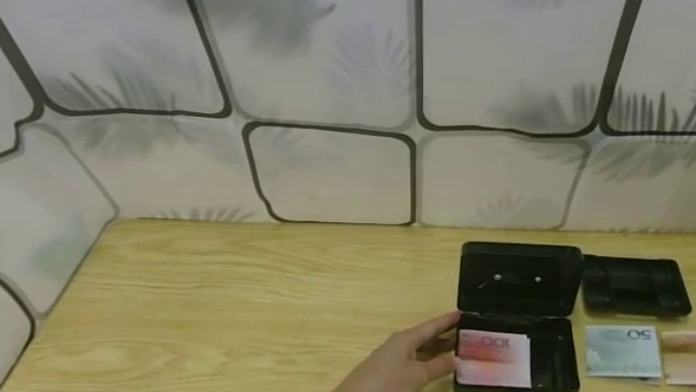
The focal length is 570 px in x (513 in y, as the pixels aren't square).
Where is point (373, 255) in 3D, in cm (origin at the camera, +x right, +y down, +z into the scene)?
(3.3, 8.5, 72.2)

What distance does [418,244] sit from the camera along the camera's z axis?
735 millimetres

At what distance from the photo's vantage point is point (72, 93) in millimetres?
636

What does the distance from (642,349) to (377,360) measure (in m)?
0.288

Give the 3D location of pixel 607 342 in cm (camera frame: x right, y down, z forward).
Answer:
(27.9, 17.6, 57.2)

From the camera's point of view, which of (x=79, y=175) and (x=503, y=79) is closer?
(x=503, y=79)

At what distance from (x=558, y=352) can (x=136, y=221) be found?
55.8cm

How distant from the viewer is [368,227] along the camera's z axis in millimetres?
757

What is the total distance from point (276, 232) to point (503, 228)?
11.86 inches

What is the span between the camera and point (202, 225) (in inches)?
30.78

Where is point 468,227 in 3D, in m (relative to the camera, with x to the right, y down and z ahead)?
(0.161, 0.048, 0.743)

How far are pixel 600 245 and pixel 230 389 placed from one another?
46.2 centimetres

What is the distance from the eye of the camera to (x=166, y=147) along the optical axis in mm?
685

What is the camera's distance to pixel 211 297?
0.684 metres

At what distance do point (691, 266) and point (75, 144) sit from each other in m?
0.735

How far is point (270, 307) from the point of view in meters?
0.665

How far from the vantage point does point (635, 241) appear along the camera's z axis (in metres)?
0.676

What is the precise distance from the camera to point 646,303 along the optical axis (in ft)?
1.965

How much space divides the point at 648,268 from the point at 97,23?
64.6 centimetres
